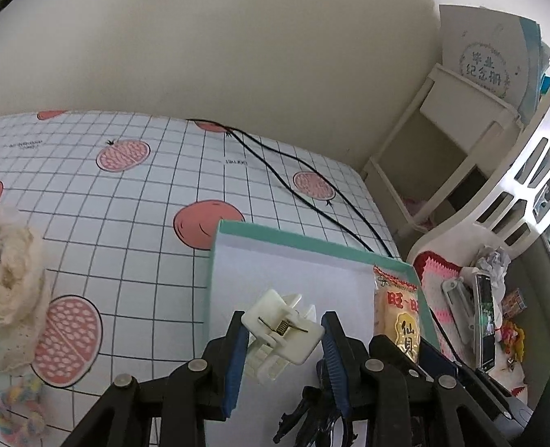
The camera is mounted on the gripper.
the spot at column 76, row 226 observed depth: 171 mm
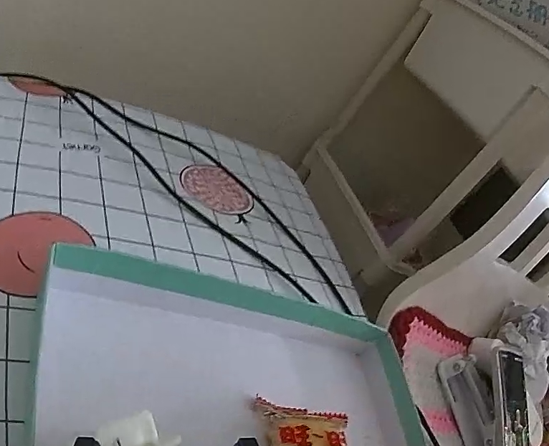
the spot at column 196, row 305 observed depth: 234 mm
